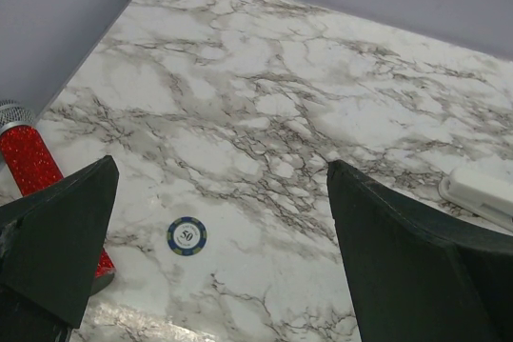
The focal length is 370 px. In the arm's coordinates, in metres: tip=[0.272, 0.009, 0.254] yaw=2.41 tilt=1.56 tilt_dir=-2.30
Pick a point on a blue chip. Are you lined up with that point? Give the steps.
Blue chip: pixel (187, 234)
Going straight down, the gripper lands at: (192, 311)
Offset right in the image ≈ -0.011 m
Offset up in the image ≈ 0.071 m
Image right, in the arm's axes = (cos(yaw), sin(yaw)) = (cos(2.41), sin(2.41)) = (-0.744, 0.668)
Image up, in the arm's axes = (-sin(yaw), cos(yaw)) = (-0.668, -0.744)
Move = offset right × image right + offset up × image up = -0.011 × (-0.744, 0.668) + 0.071 × (-0.668, -0.744) = (-0.039, -0.060) m
New position = tip + move = (0.272, 0.009) + (-0.039, -0.060) = (0.233, -0.051) m
Length of the move = √((-0.039)² + (-0.060)²) = 0.072 m
Lined up (within 0.02 m)? 0.072 ≥ 0.02, so no
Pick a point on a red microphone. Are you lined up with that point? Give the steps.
Red microphone: pixel (9, 120)
Going straight down, the gripper lands at: (192, 311)
Offset right in the image ≈ -0.204 m
Offset up in the image ≈ 0.163 m
Image right, in the arm's axes = (cos(yaw), sin(yaw)) = (cos(2.41), sin(2.41)) = (-0.744, 0.668)
Image up, in the arm's axes = (-sin(yaw), cos(yaw)) = (-0.668, -0.744)
Move = offset right × image right + offset up × image up = -0.204 × (-0.744, 0.668) + 0.163 × (-0.668, -0.744) = (0.043, -0.258) m
New position = tip + move = (0.272, 0.009) + (0.043, -0.258) = (0.315, -0.249) m
Length of the move = √(0.043² + (-0.258)²) = 0.262 m
Lined up (within 0.02 m)? 0.262 ≥ 0.02, so no
